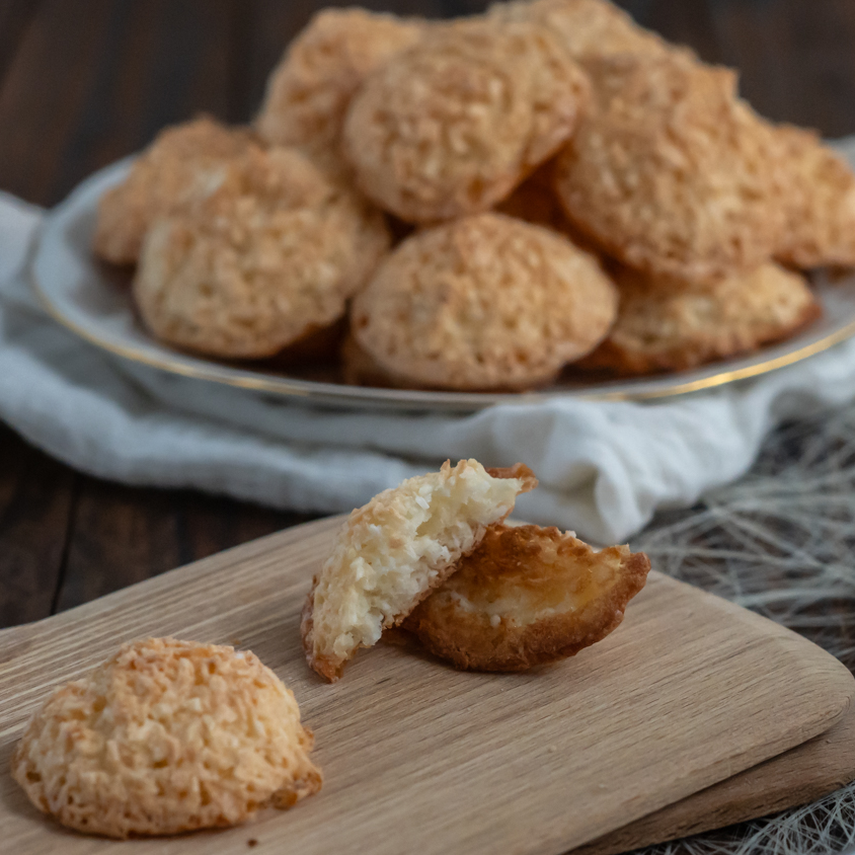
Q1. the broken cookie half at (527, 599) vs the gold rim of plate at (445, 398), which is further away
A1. Probably the gold rim of plate.

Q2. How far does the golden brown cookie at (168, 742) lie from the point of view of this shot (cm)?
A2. The depth is 38.6 cm.

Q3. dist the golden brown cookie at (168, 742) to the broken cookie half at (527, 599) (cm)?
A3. That's roughly 7.8 cm.

